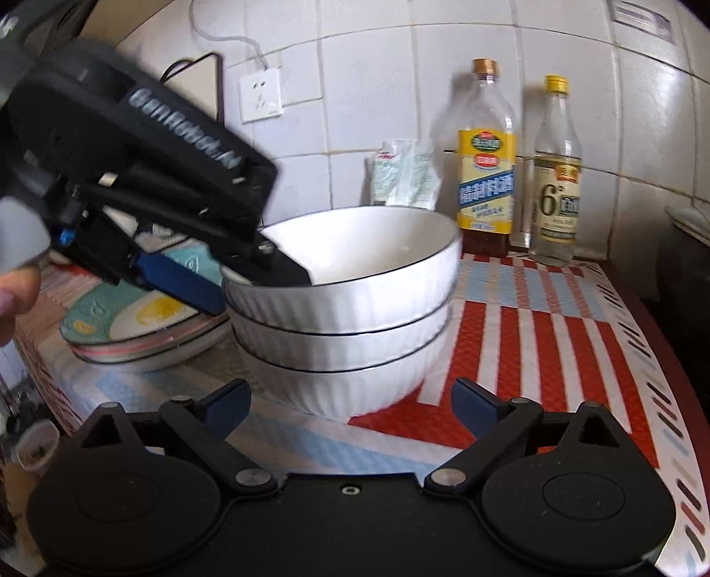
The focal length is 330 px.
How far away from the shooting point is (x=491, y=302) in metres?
0.294

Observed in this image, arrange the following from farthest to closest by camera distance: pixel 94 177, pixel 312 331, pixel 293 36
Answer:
pixel 293 36 > pixel 312 331 > pixel 94 177

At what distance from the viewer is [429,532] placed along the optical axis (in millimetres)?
44

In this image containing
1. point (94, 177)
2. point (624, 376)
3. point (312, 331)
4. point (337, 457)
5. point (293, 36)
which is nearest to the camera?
point (94, 177)

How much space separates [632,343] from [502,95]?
13.88 inches

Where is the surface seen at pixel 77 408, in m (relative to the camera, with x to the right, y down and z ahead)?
(-0.222, 0.082, 0.193)

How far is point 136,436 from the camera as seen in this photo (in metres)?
0.063

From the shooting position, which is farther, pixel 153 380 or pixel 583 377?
pixel 153 380

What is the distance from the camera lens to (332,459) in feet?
0.516

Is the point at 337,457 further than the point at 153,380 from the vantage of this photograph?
No

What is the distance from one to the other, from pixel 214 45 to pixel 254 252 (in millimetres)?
644

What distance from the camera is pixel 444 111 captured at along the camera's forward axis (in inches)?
15.56

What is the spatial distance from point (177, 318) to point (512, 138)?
1.338 ft

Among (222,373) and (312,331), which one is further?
(222,373)

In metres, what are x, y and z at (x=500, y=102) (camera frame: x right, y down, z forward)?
(0.188, -0.258, 0.325)

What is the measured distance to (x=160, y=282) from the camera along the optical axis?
148 millimetres

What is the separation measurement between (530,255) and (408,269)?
35.9 centimetres

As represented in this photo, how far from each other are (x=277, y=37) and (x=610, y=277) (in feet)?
2.077

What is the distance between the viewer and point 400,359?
5.31 inches

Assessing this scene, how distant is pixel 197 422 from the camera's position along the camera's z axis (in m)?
0.075

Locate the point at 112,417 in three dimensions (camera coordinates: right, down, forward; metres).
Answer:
(-0.064, 0.029, 0.069)

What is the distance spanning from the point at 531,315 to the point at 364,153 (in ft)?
1.148

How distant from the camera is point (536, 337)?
9.37 inches
